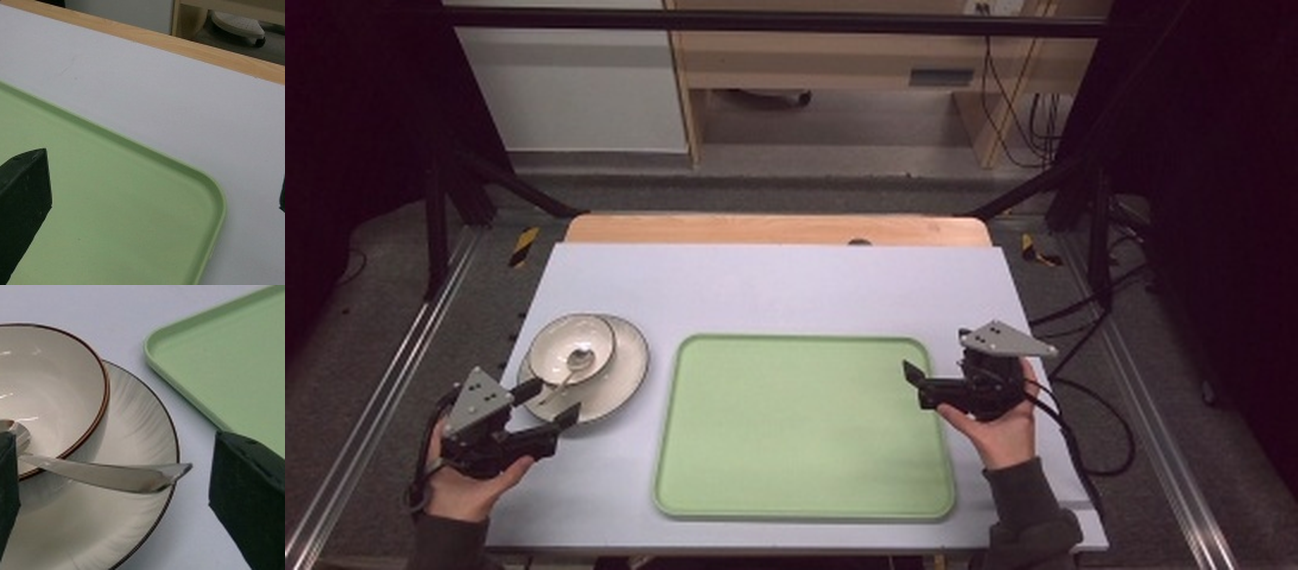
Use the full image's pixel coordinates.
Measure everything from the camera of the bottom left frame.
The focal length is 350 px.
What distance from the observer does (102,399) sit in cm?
16.4

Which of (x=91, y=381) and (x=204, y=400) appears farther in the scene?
(x=204, y=400)

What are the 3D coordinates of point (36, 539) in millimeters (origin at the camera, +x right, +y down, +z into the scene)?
(-58, 61, 179)

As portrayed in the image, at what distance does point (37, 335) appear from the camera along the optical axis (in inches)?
7.61

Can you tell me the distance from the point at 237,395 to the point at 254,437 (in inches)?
1.56

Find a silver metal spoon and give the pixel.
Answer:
(92,475)

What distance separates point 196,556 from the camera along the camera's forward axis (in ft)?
0.610

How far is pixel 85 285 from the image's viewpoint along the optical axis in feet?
1.247

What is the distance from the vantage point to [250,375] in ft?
0.941

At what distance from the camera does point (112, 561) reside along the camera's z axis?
159 millimetres

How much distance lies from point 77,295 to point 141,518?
0.889 feet

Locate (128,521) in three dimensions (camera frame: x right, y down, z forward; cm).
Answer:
(-0.8, 5.1, 18.7)

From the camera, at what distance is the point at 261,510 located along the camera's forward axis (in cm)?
8.4

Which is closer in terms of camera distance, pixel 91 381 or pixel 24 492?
pixel 24 492

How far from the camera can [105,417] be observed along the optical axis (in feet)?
0.512

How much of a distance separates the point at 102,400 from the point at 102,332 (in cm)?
18.3

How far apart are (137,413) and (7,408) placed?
0.082 m

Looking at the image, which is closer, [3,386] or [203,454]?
[3,386]
